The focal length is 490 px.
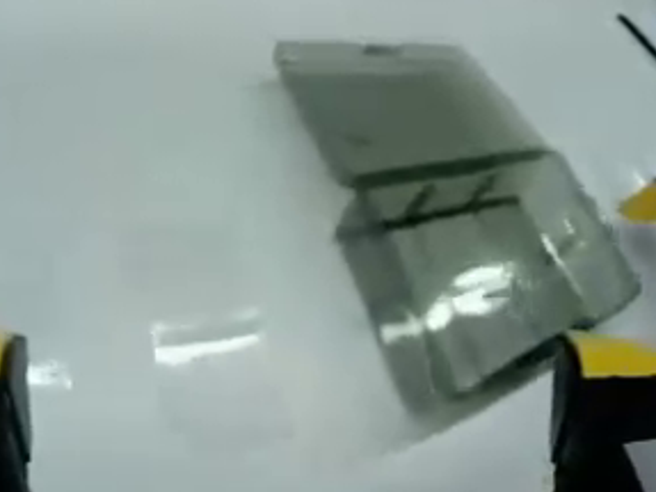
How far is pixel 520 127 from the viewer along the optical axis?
324 millimetres

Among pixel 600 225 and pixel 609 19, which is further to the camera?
pixel 609 19

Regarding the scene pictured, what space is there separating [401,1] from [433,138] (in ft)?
0.69

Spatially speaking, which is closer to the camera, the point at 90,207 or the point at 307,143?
the point at 90,207

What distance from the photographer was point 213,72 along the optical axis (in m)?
0.30

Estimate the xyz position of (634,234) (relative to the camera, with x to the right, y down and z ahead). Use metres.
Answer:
(0.267, 0.006, 0.365)

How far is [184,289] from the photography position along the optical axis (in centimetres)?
22.7

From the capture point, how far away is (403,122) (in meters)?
0.30

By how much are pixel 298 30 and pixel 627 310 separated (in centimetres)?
33.8

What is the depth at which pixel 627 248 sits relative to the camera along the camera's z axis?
0.35 metres

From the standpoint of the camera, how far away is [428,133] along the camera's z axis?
30.4 cm

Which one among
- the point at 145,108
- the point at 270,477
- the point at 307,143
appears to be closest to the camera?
the point at 270,477

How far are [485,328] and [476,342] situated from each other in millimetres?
12

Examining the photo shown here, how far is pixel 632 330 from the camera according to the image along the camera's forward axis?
308 mm

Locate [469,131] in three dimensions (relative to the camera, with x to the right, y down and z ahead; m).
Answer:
(0.099, -0.076, 0.321)

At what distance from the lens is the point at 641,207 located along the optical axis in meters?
0.33

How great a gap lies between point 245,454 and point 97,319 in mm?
90
